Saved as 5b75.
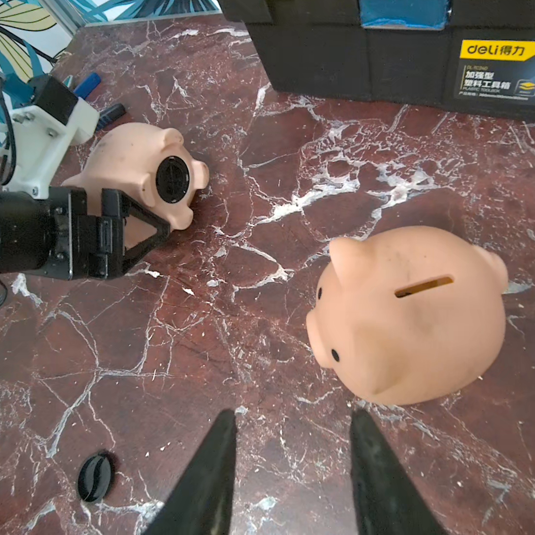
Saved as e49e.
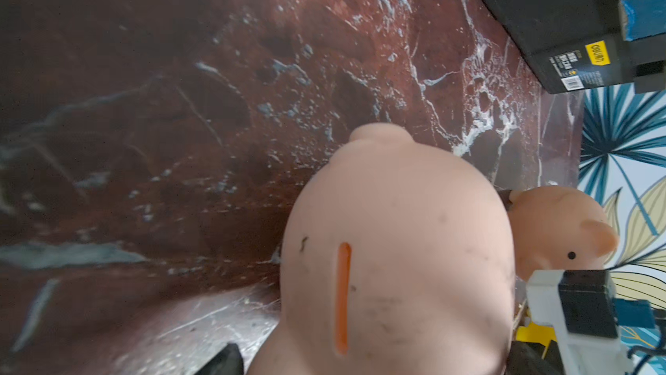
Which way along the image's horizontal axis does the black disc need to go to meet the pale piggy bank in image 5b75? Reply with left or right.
right
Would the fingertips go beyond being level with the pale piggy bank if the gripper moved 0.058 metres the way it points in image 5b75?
no
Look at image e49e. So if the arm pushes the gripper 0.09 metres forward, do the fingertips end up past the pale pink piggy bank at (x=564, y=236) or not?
no
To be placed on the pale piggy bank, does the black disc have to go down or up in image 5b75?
down
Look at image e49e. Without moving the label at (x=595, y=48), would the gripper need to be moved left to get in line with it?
no
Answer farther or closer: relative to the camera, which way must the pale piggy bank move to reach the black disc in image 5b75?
farther
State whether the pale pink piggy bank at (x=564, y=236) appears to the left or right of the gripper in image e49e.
right
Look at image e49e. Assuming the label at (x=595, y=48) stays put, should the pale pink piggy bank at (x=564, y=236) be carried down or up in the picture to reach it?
up
